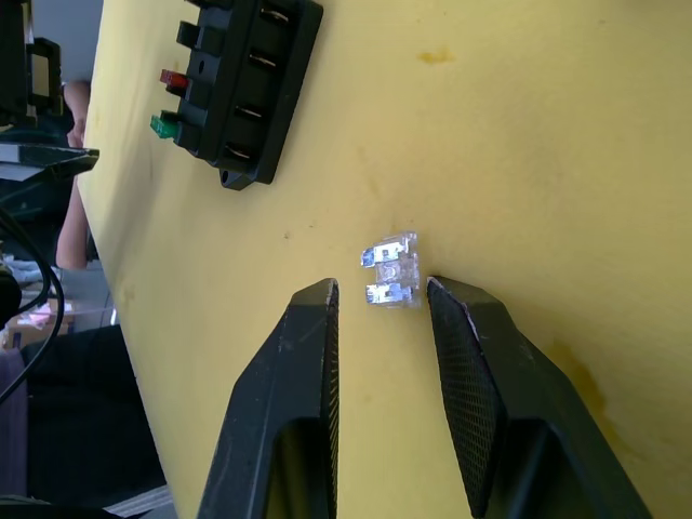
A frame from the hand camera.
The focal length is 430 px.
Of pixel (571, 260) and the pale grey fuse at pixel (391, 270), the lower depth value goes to pixel (571, 260).
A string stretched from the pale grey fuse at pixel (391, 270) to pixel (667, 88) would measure 6 cm.
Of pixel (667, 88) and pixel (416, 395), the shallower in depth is pixel (667, 88).
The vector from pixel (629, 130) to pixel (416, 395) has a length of 7 cm.
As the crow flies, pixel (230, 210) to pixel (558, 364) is 14 cm.
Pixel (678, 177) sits 6 cm from the camera.
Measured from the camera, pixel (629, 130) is 7 cm away.
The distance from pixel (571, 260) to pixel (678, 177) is 2 cm.
